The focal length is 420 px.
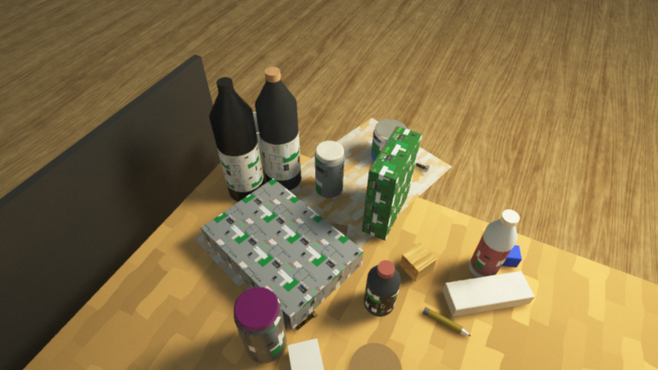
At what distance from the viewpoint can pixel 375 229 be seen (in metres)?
0.918

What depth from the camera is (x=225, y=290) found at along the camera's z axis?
2.794 ft

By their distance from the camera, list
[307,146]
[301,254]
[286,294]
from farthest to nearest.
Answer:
[307,146], [301,254], [286,294]

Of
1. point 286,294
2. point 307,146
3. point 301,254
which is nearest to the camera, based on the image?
point 286,294

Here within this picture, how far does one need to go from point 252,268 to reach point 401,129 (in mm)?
415

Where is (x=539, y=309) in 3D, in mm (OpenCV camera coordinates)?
(419, 247, 827)

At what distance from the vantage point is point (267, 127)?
87.8 centimetres

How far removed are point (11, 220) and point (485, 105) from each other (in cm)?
217.5

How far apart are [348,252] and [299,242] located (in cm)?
10.1

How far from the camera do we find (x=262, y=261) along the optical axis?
831 millimetres

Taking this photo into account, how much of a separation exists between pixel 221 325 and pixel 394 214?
42.3 centimetres

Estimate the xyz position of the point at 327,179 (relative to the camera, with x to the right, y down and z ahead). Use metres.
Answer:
(-0.004, -0.014, 0.956)

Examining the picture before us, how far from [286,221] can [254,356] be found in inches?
10.90

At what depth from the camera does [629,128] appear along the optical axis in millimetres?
2196

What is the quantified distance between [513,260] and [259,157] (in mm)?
591

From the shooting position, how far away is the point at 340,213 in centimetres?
98.2

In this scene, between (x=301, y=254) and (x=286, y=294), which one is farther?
(x=301, y=254)

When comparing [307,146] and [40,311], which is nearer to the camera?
[40,311]

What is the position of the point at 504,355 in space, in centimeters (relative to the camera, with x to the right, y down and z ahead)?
(32.3, 31.4, 76.7)

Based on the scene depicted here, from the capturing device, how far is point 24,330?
0.857m

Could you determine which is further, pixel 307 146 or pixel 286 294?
pixel 307 146

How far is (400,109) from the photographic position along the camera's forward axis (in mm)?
2280

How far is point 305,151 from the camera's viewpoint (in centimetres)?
205.9
